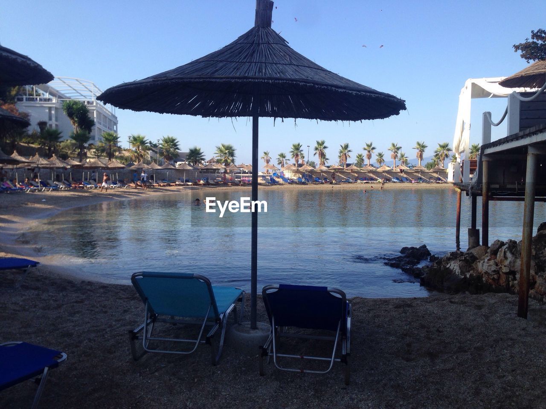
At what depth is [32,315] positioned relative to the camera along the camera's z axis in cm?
444

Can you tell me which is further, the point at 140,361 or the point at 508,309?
the point at 508,309

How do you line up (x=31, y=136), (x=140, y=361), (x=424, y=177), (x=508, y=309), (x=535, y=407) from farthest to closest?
(x=424, y=177)
(x=31, y=136)
(x=508, y=309)
(x=140, y=361)
(x=535, y=407)

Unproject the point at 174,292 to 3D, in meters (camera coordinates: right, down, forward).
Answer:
(-0.78, 0.70, 3.26)

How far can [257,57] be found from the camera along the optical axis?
11.0 ft

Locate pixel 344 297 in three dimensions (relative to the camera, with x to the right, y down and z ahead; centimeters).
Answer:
(50, 65, 289)

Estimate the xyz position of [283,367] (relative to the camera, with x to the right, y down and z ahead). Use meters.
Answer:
(0.08, 1.28, 3.23)

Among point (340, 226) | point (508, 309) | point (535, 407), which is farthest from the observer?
point (340, 226)

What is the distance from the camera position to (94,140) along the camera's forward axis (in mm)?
63500

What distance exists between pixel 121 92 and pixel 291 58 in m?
1.40

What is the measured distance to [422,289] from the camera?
26.7 ft

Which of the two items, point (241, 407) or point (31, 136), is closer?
point (241, 407)

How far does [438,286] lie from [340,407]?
6144 millimetres

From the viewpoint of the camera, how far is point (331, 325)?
10.5ft

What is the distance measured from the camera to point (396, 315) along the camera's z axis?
15.2 feet

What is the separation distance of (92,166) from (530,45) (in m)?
30.7

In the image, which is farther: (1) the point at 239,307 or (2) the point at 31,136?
(2) the point at 31,136

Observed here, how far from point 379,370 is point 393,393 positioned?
36cm

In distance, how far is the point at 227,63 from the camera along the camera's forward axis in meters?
3.23

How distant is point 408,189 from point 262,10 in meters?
61.9

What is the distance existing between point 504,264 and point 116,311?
625 cm

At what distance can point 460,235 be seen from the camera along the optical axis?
55.6ft

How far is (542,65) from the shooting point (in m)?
10.9
